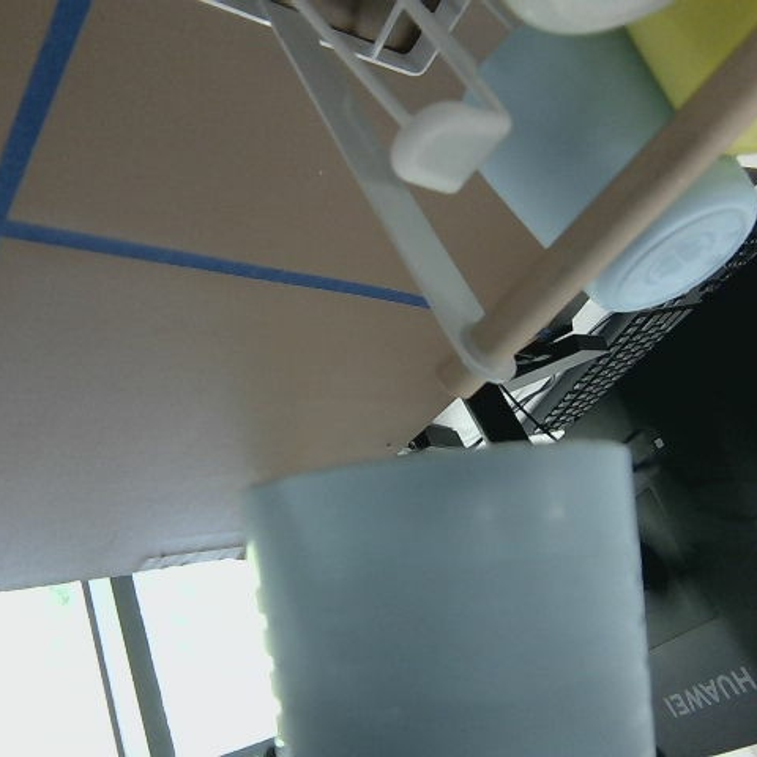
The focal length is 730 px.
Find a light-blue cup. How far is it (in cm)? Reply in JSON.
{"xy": [445, 615], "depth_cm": 9.6}
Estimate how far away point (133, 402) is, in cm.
45.4
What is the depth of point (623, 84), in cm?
22.0
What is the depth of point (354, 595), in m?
0.099
